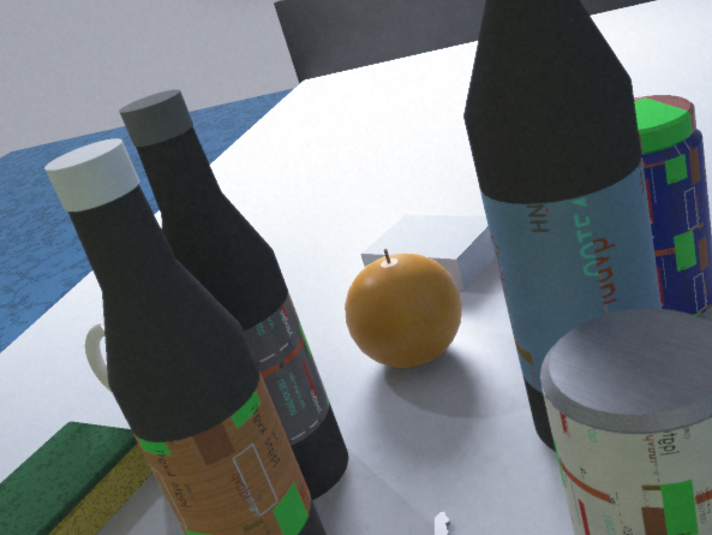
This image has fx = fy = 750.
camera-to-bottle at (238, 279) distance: 370 millimeters
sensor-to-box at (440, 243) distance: 603 millimeters
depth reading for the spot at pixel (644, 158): 421 millimeters
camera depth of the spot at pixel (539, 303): 356 millimeters
